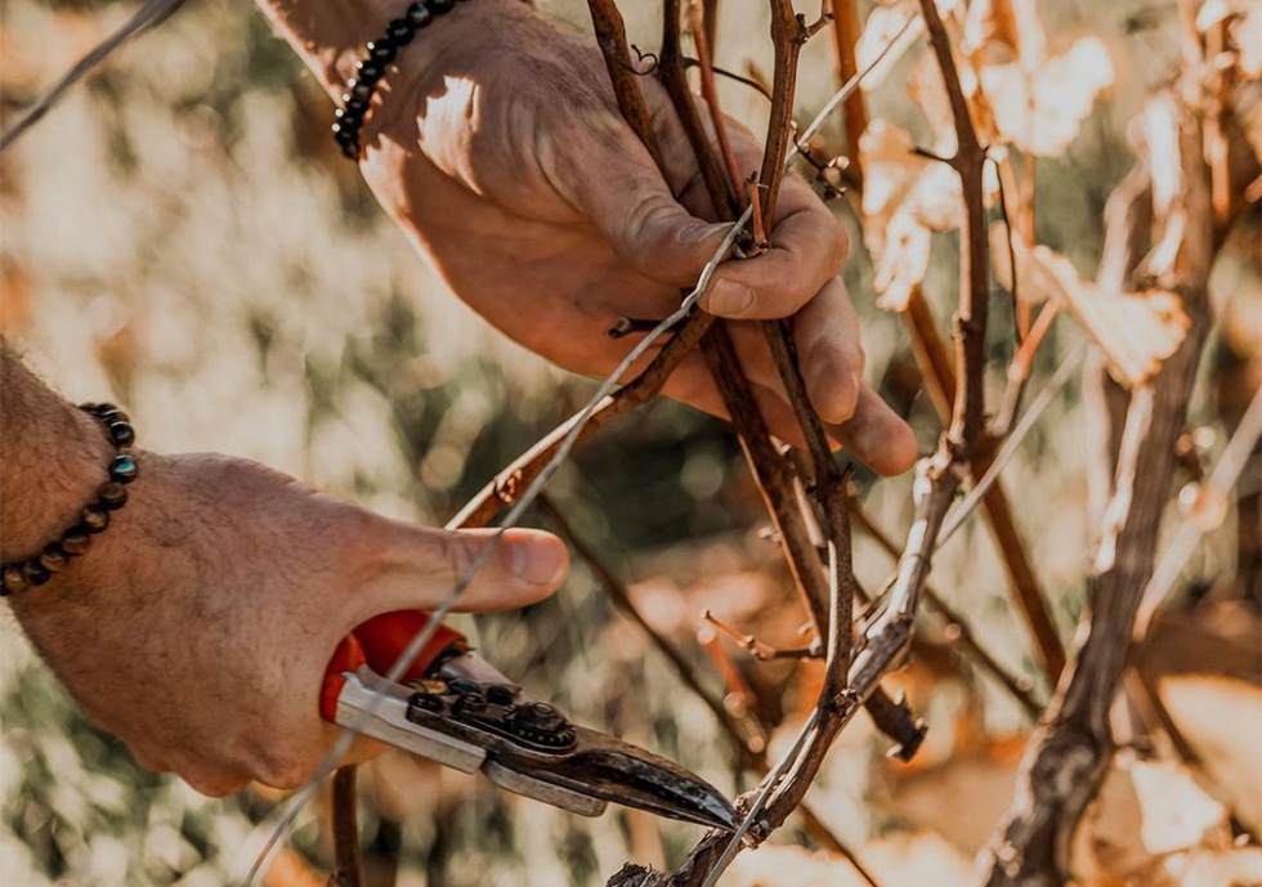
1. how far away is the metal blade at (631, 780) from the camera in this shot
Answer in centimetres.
64.8 cm.
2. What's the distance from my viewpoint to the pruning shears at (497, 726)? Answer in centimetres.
66.4 cm.
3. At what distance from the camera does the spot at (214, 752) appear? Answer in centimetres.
69.2 cm.
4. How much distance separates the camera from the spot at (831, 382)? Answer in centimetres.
66.5 cm.
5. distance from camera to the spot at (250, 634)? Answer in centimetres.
67.4 cm.
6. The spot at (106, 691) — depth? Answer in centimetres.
69.7 cm.
